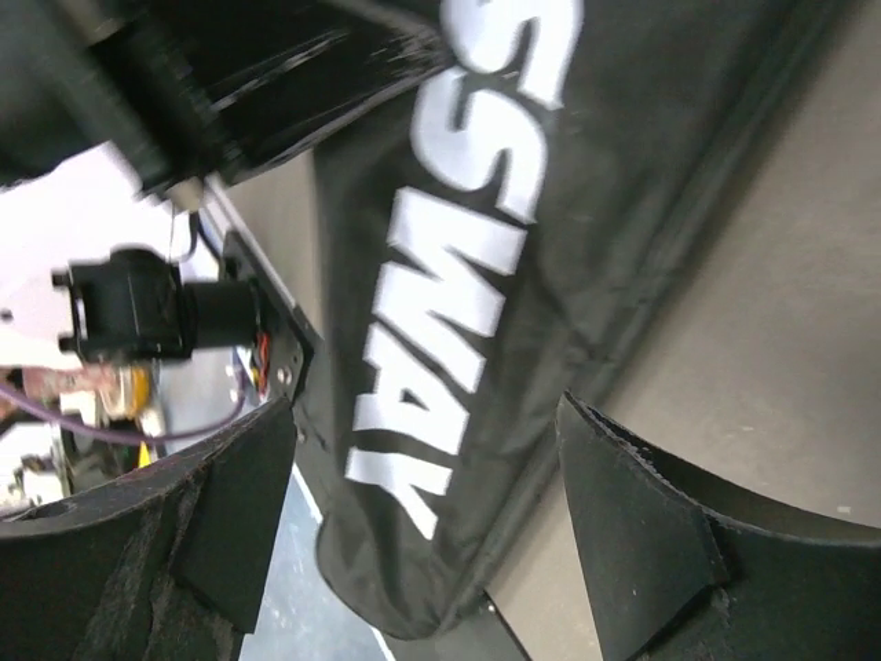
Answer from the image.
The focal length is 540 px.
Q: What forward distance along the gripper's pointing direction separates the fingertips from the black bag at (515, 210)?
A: roughly 0.084 m
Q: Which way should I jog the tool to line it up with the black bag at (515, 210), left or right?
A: right
